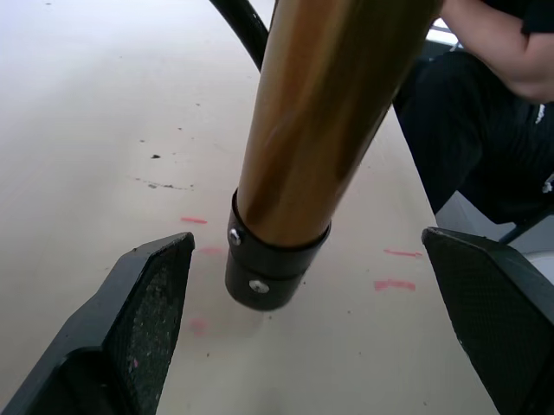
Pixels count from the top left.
- the spot at pixel (x=530, y=314) observed depth (cm): 6
- camera-to-spot at pixel (x=512, y=258) distance (cm): 7
- how much farther the spot at pixel (x=286, y=325) is than the spot at pixel (x=281, y=175) (cm): 5
- the spot at pixel (x=460, y=315) z distance from camera (cm): 8
- the spot at pixel (x=259, y=360) observed depth (cm): 11
